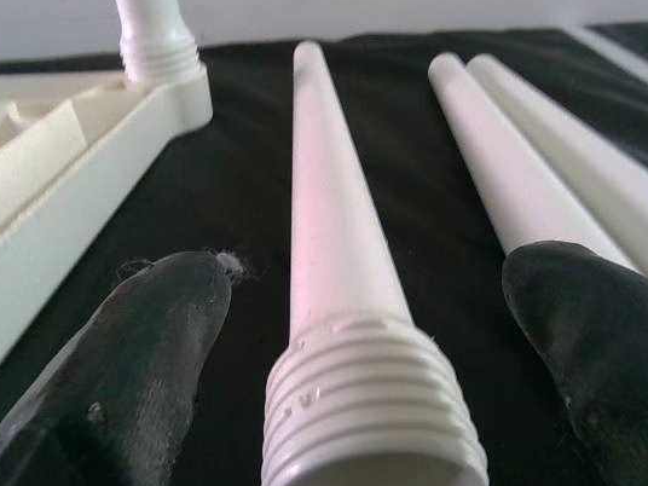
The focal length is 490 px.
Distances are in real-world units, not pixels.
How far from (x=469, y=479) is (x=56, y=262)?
191mm

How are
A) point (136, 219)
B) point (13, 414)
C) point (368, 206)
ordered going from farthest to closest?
point (136, 219) > point (368, 206) > point (13, 414)

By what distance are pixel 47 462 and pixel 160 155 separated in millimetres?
292

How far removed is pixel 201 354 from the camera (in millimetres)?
87

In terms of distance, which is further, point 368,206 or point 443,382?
point 368,206

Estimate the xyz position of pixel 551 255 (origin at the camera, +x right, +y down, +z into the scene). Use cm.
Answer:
(4.4, 0.2, 9.4)

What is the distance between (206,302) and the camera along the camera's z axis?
0.298ft

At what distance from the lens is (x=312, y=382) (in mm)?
90

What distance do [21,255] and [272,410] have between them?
5.76 inches

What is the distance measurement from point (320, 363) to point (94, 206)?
19.2 centimetres

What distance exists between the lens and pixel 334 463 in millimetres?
82

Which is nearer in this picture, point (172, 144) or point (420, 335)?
point (420, 335)

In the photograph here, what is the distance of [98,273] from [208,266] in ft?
0.489

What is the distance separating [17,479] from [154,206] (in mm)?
231

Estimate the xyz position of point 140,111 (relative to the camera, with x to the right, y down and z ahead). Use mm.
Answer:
(-114, -82, 301)

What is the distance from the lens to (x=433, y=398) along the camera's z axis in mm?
87

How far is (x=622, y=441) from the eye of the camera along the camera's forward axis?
0.222 ft

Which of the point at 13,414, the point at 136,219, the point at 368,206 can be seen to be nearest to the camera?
the point at 13,414

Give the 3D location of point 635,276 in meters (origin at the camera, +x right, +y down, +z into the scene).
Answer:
(0.052, 0.006, 0.081)

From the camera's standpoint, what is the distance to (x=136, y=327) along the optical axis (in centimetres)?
7.1

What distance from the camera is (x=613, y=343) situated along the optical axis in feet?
0.238

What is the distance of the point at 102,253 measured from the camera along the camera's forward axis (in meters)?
0.239
